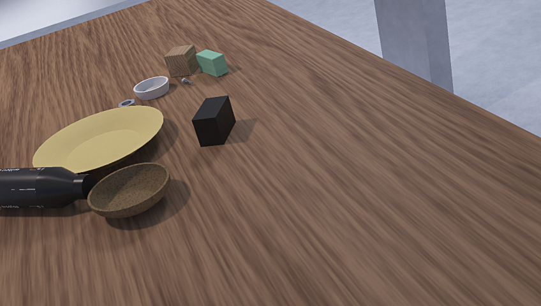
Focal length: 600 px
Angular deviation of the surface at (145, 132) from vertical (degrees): 66
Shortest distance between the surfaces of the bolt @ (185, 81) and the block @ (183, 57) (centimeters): 2.7
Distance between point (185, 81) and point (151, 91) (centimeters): 6.0
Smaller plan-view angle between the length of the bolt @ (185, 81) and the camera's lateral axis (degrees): 50
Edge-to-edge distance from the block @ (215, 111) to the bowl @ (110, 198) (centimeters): 7.8
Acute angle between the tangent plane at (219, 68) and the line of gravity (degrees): 0
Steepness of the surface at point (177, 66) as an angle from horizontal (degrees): 90
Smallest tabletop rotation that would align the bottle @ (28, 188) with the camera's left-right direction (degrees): 18
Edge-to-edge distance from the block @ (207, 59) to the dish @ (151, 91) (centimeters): 6.1
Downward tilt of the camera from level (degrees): 29
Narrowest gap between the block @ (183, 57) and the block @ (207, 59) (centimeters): 1.2
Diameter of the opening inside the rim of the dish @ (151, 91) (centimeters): 5.3
